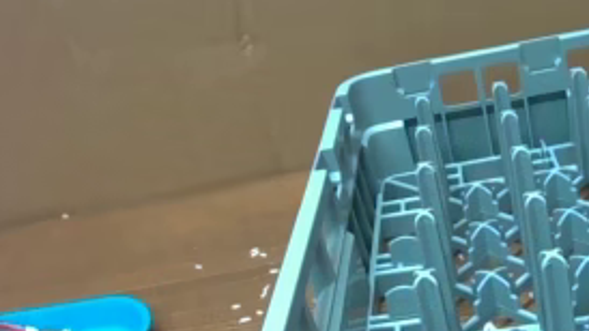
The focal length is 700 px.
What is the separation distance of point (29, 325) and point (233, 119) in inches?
9.40

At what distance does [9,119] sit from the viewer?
2.210ft

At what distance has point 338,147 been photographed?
0.433 meters

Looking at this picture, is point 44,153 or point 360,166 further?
point 44,153

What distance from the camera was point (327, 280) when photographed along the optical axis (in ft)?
1.125

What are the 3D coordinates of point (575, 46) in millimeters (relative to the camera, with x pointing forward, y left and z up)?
(480, -202, 86)

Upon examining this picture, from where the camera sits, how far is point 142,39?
0.620 m

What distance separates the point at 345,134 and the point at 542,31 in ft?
0.716

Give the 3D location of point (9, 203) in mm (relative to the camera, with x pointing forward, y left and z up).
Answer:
(716, 268, -36)

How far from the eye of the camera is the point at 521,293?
0.390 m

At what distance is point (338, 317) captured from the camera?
0.339 meters

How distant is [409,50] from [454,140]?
103 millimetres

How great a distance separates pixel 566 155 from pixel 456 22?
14.9 cm

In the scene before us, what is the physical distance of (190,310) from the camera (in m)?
0.487

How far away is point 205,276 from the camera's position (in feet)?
1.720

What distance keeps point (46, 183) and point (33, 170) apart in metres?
0.016

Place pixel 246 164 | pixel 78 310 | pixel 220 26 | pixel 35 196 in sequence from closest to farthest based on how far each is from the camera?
1. pixel 78 310
2. pixel 220 26
3. pixel 246 164
4. pixel 35 196

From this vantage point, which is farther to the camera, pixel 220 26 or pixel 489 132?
pixel 220 26

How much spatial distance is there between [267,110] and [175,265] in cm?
16.3

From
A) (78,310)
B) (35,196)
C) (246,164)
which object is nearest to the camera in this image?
(78,310)

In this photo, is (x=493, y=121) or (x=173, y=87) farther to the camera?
(x=173, y=87)

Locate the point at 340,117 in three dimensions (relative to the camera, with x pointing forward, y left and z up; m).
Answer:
(0.461, -0.032, 0.032)

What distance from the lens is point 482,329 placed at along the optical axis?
1.232ft
